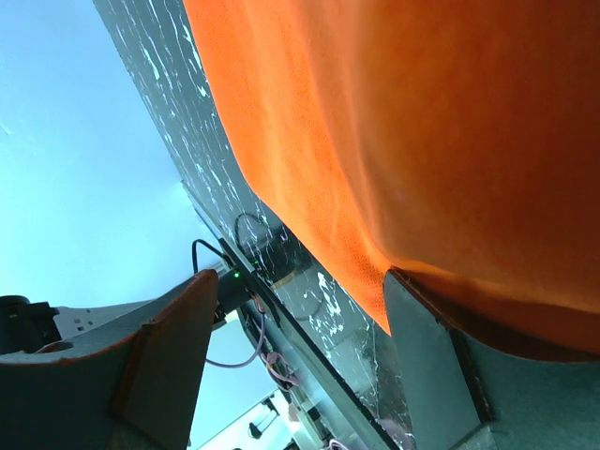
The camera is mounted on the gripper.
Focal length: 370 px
The left-right offset of the orange cloth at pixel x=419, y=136 with respect to the end effector is 3.1 centimeters to the right.
The estimated depth of the orange cloth from the camera is 9.2 centimeters.
